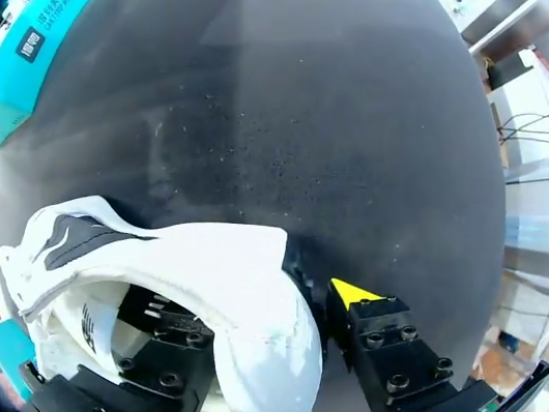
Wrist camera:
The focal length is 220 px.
In this photo, of the point at column 185, row 314 and the point at column 405, row 69, the one closer to the camera is the point at column 185, row 314.
From the viewpoint of this photo, the point at column 220, row 100 is 149 millimeters away.
The point at column 324, row 239 appears at a camera distance of 149 millimeters.
The point at column 328, row 278 has a depth from the camera of 149 millimeters.
The point at column 251, row 149 has a depth from the camera of 149 millimeters.
The distance of the point at column 405, row 69 from the point at column 220, row 100 is about 171 millimeters.
